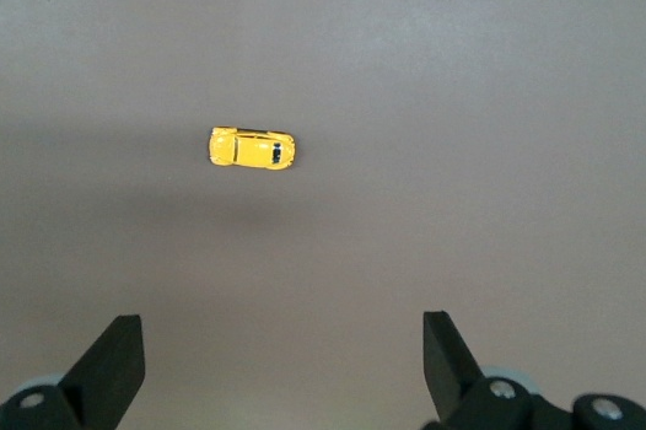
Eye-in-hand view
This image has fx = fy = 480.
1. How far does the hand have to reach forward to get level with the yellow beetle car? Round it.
I'd say 41 cm.
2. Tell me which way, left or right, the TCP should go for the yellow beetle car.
Easy: left.
